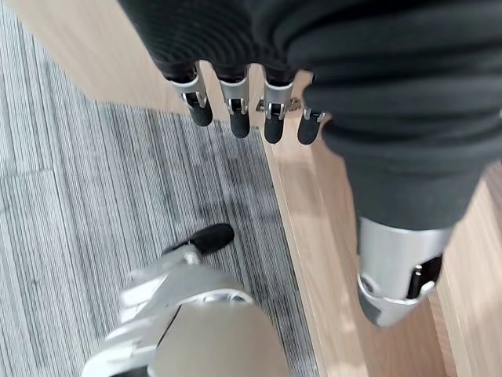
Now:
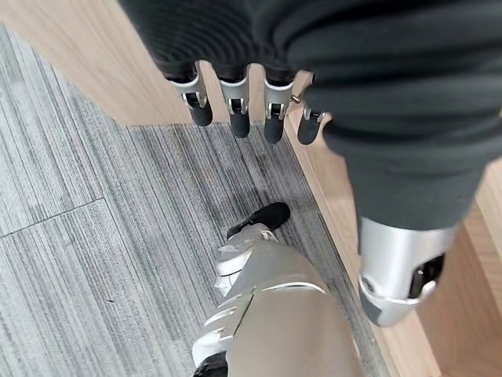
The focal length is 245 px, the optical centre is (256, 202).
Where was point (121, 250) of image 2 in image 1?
[59, 229]
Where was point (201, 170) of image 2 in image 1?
[166, 161]
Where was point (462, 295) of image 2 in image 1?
[408, 333]
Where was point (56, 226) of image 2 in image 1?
out of view
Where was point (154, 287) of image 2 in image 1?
[88, 275]
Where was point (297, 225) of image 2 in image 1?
[257, 235]
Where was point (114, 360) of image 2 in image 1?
[24, 350]
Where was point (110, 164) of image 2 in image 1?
[68, 136]
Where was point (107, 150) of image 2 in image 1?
[68, 121]
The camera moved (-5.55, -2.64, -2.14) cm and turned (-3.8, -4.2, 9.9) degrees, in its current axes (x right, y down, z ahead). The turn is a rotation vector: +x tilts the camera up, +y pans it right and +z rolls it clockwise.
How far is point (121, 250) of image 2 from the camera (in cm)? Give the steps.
In image 1: (59, 229)
Lens distortion: small
Corrected for the turn = (59, 229) rotated by (3.8, 4.2, -9.9) degrees = (94, 242)
Parallax in x = 94 - 121 = -27 px
Pixels from centre = 94 - 256 = -162 px
Depth = (focal length × move right - pixels from centre × move ahead) / parallax = (245 × (-5.55) - (-162) × (-2.14)) / (-27) = (-1359.75 - 346.68) / (-27) = -1706.43 / (-27) = 63.2 cm
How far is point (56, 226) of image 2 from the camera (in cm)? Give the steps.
In image 1: out of view, so can't triangulate
Depth ≈ 62.3 cm
